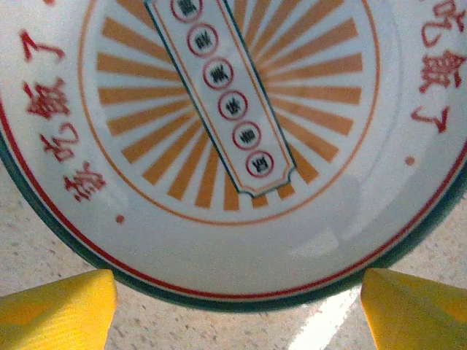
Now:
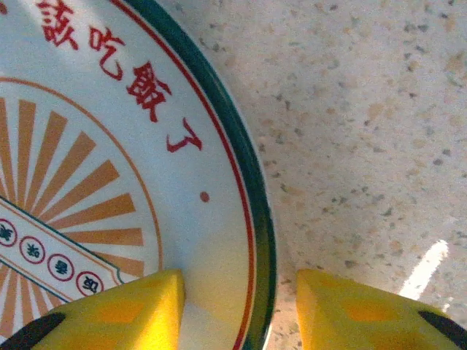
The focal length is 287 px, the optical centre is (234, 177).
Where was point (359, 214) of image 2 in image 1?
out of view
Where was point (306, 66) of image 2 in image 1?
out of view
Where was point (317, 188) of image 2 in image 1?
out of view
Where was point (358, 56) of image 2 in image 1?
out of view
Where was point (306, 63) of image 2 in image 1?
out of view
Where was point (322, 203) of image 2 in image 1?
out of view
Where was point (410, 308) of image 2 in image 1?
on the gripper
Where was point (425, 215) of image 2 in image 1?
out of view
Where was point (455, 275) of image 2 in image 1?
out of view
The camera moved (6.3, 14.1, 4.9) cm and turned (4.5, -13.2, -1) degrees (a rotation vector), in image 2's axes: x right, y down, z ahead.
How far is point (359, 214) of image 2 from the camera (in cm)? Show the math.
In image 1: out of view, so can't triangulate
Depth by eye: about 8.4 cm
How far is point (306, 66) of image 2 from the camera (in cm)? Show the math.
In image 1: out of view, so can't triangulate
Depth by eye: about 8.0 cm
